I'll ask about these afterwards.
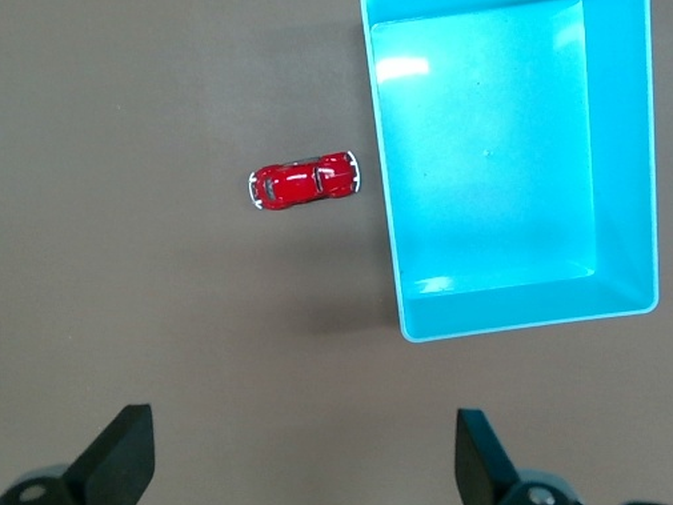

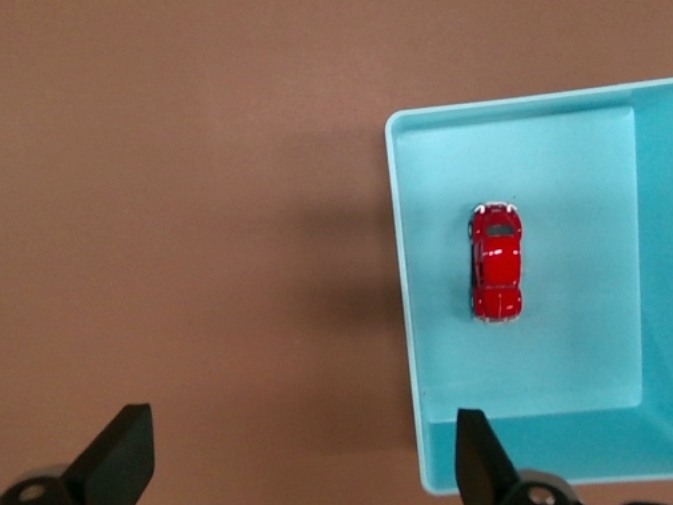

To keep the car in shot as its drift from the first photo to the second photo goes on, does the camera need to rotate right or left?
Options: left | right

right

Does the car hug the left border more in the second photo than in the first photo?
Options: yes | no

no

